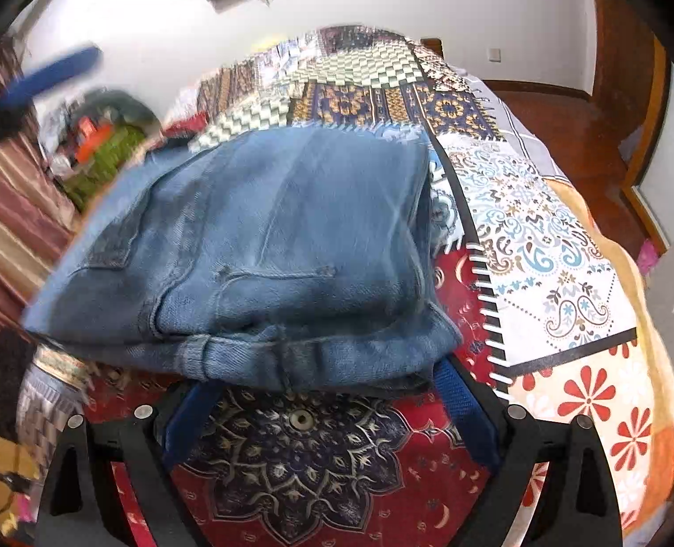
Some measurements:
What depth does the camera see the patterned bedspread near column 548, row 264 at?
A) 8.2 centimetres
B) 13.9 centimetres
B)
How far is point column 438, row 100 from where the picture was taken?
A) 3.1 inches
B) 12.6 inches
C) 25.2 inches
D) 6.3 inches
B)
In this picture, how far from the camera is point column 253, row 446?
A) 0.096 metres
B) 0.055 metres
A)
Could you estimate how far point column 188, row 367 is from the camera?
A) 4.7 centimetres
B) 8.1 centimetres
B)
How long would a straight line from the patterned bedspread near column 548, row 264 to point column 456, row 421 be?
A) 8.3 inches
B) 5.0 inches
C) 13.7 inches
B)
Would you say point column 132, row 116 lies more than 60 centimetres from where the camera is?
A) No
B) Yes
B)
